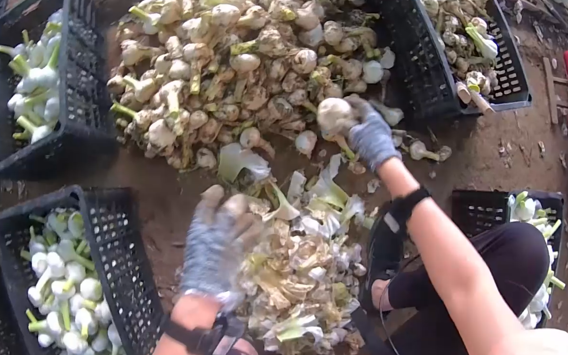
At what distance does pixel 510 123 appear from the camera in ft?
2.69

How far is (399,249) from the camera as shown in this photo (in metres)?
0.67

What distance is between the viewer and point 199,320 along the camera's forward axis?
0.934 feet

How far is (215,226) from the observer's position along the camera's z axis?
322 mm

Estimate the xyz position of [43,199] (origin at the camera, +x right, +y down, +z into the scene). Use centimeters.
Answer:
(-47.4, 3.3, 43.6)

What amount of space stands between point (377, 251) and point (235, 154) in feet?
1.29

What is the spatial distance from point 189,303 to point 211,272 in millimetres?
43

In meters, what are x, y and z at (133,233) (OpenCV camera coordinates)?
(-0.360, 0.128, 0.632)

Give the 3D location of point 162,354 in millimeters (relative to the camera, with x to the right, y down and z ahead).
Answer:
(-134, 192, 261)

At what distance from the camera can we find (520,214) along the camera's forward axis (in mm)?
557

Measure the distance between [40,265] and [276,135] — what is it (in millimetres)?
622

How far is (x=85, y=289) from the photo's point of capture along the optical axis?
0.47 meters

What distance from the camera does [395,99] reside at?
71.9 centimetres

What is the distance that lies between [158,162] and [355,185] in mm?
496

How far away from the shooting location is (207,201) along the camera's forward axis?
0.39 m

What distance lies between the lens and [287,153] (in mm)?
682
